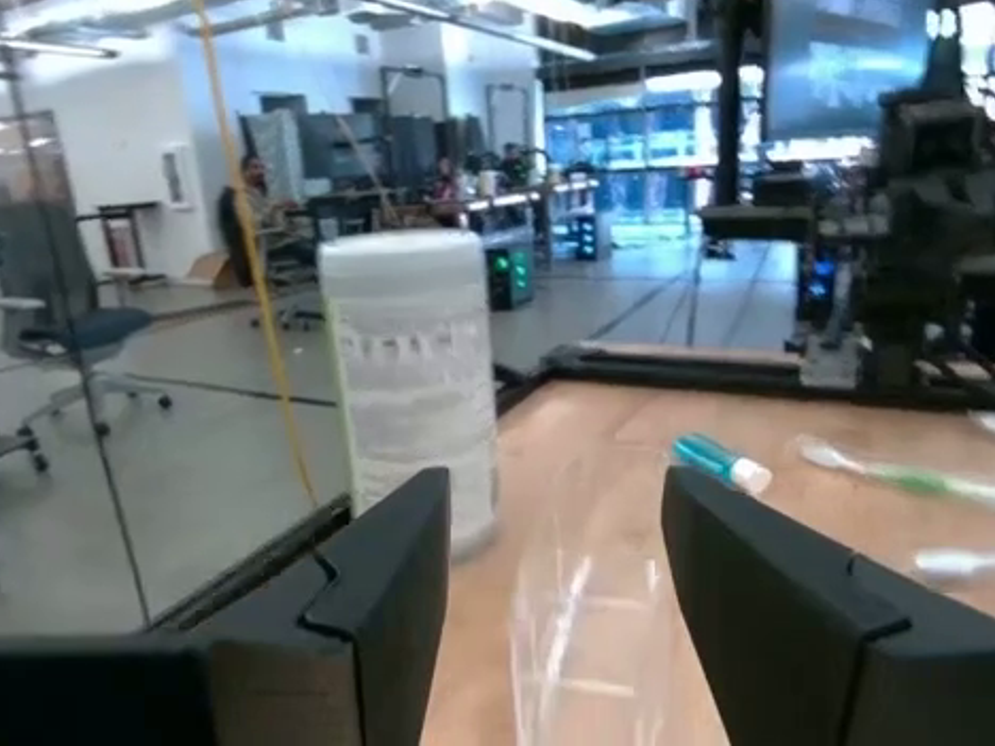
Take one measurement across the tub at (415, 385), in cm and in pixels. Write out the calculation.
Real size ≈ 10.4 cm
Edges: (340, 403), (496, 387)
Size in the image = √((496 - 340)² + (403 - 387)²) = 157 px
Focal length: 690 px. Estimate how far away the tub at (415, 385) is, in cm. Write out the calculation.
Depth = focal length × real size / size in the image = 690 × 10.4 / 157 = 45.7 cm
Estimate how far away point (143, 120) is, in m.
5.604
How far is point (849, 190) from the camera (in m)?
0.529
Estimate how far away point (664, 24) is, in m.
5.364
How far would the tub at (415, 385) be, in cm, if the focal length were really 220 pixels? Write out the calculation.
Depth = focal length × real size / size in the image = 220 × 10.4 / 157 = 14.6 cm
